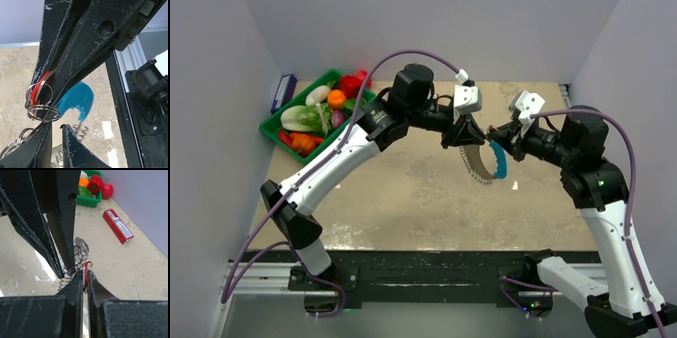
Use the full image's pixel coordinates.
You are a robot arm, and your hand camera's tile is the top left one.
The left-right offset of the red key at x=40, y=86 with respect to the end effector is 0.9 centimetres left.
The approach-axis offset between the TCP and the red key at x=40, y=86 is 0.6 centimetres.
